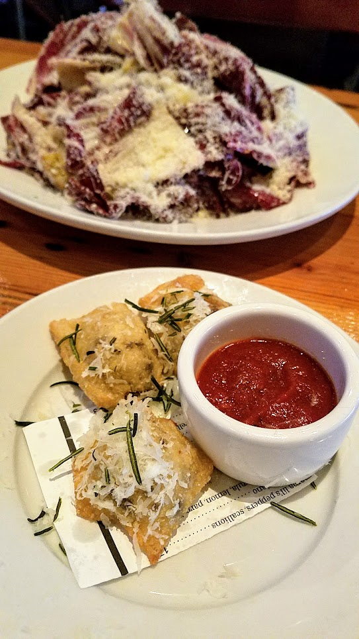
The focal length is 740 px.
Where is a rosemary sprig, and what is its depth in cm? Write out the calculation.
Pixel: (132, 452)
Opposite edges: (128, 420), (138, 483)
Apparent span = √((138 − 128)² + (483 − 420)²) = 64 px
Real span ≈ 2.6 cm
Depth = focal length × real span / apparent span = 740 × 2.6 / 64 = 30.1 cm
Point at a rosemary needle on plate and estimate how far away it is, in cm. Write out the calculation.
Pixel: (293, 513)
Opposite edges: (270, 502), (316, 524)
Apparent span = √((316 − 270)² + (524 − 502)²) = 51 px
Real span ≈ 2.1 cm
Depth = focal length × real span / apparent span = 740 × 2.1 / 51 = 30.5 cm
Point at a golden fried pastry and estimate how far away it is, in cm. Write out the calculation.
Pixel: (139, 475)
Opposite edges: (114, 411), (165, 545)
Apparent span = √((165 − 114)² + (545 − 411)²) = 143 px
Real span ≈ 5.8 cm
Depth = focal length × real span / apparent span = 740 × 5.8 / 143 = 30.0 cm
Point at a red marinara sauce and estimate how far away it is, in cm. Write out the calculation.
Pixel: (267, 383)
Opposite edges: (199, 370), (336, 398)
Apparent span = √((336 − 199)² + (398 − 370)²) = 140 px
Real span ≈ 5.9 cm
Depth = focal length × real span / apparent span = 740 × 5.9 / 140 = 31.2 cm
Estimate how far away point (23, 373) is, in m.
0.343
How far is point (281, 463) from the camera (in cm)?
29.6
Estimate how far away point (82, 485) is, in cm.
30.0
